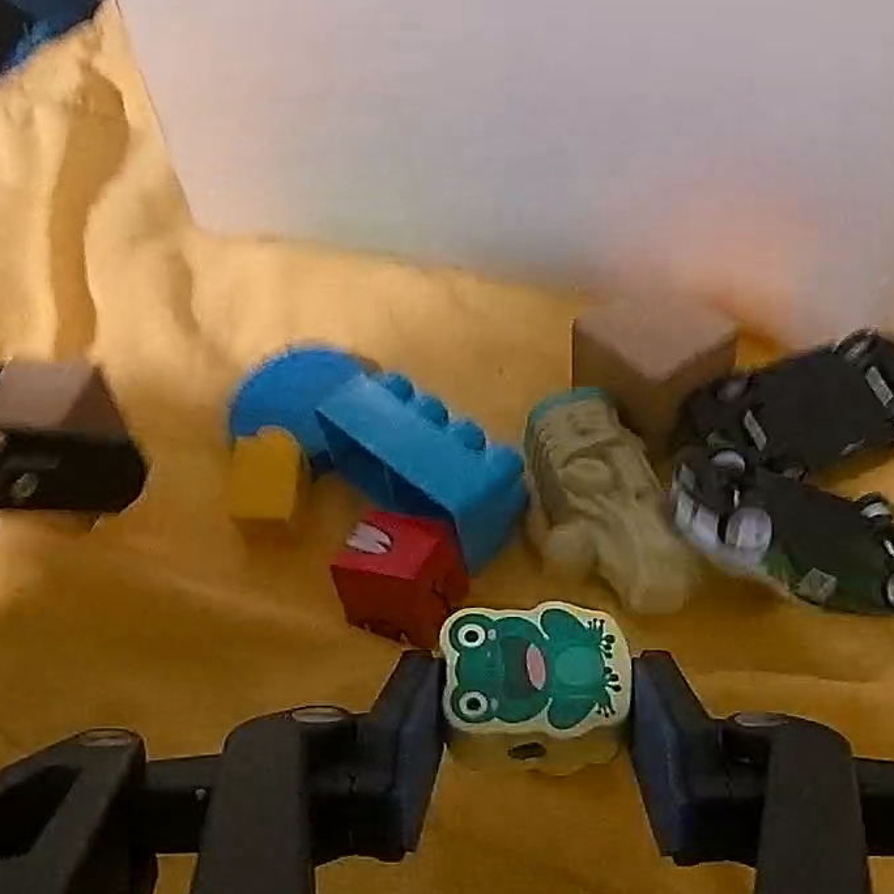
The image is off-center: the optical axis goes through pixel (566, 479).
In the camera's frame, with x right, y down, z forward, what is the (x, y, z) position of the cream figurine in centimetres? (1.4, 1.3, 20.3)
